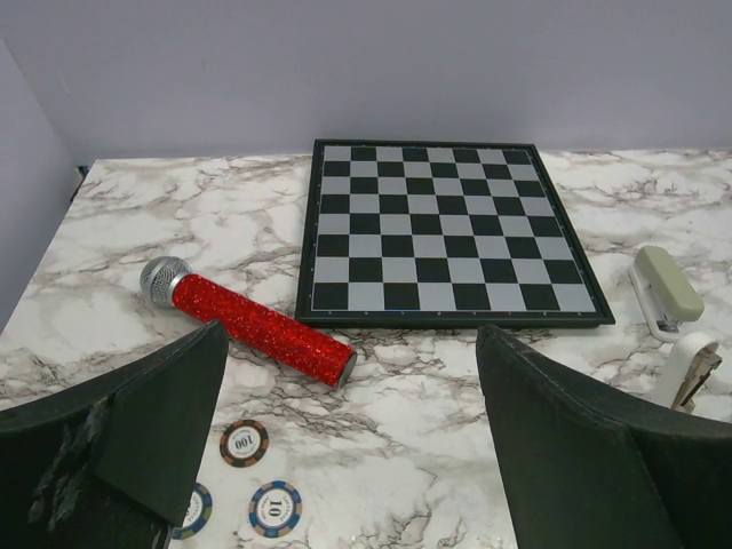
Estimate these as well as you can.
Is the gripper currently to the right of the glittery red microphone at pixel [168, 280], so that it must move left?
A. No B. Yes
B. Yes
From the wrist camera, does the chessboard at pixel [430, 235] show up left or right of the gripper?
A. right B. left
A. right
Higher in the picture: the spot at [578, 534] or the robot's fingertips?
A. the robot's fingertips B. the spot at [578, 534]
A. the robot's fingertips
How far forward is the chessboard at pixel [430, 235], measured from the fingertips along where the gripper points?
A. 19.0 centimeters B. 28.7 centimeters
B. 28.7 centimeters
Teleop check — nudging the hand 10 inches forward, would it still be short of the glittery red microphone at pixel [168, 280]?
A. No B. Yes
A. No
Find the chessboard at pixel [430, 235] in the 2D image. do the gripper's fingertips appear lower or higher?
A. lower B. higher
A. lower
